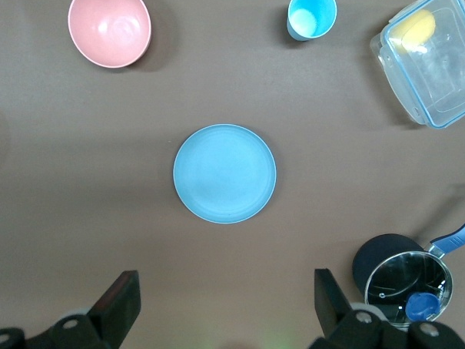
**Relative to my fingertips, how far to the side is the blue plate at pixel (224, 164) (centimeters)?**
left 3.1 centimeters

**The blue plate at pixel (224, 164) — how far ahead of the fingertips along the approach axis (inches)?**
about 17.1 inches

